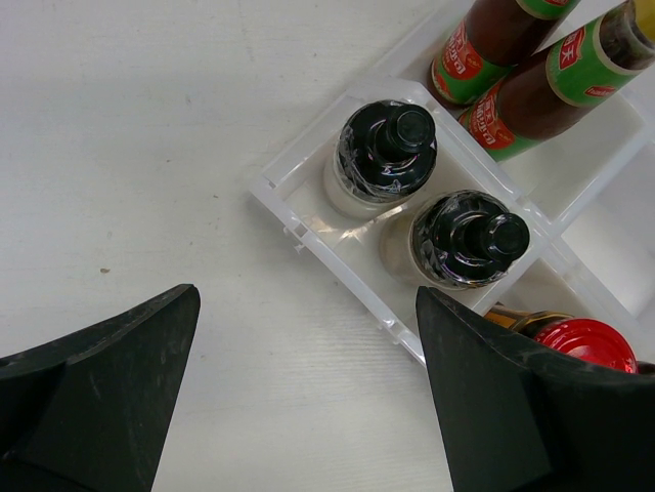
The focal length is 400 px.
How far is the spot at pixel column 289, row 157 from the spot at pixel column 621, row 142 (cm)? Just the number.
24
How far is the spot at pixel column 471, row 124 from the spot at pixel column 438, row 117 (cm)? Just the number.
5
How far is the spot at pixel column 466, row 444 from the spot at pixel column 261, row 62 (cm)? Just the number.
32
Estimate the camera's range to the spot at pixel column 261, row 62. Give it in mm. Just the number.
334
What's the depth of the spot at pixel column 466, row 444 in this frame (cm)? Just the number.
10
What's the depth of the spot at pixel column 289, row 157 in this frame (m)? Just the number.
0.30
